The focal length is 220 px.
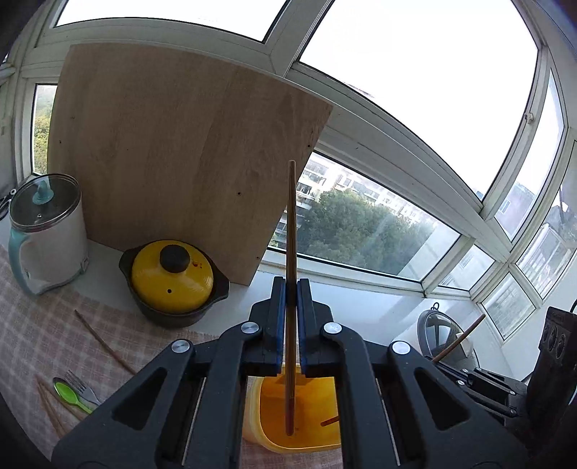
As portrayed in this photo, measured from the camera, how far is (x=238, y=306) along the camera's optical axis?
440mm

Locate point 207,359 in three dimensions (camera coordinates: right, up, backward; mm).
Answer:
(-29, -47, -66)

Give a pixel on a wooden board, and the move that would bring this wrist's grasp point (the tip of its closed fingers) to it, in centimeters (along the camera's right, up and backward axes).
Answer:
(180, 162), offset (-18.2, 14.4, -20.1)

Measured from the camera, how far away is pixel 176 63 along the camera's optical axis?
24.3cm

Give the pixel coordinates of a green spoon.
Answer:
(67, 391)

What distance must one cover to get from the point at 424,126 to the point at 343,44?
11.75 inches

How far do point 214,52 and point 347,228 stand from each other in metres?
0.536

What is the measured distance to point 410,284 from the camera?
0.815 meters

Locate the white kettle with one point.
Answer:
[46,234]

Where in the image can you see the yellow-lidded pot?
(173, 277)

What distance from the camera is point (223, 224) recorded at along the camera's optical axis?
406 millimetres

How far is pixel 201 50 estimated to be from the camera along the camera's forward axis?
0.842 ft

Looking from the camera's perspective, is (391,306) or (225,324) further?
(391,306)

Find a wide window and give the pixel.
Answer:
[415, 119]

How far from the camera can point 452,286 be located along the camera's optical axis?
3.310 ft

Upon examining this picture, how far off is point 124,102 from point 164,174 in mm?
156

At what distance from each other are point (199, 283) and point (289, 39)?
43.7 cm

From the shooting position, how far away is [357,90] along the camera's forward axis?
1.315ft

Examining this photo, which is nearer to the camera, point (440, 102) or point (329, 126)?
point (329, 126)

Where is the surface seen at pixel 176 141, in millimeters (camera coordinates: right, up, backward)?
(-184, 142, -312)

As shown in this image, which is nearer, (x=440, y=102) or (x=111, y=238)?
(x=111, y=238)

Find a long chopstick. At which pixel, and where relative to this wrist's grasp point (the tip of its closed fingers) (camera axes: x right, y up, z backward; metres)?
[291,289], offset (0.001, 0.002, 0.012)

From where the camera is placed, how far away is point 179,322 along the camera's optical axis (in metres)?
0.306
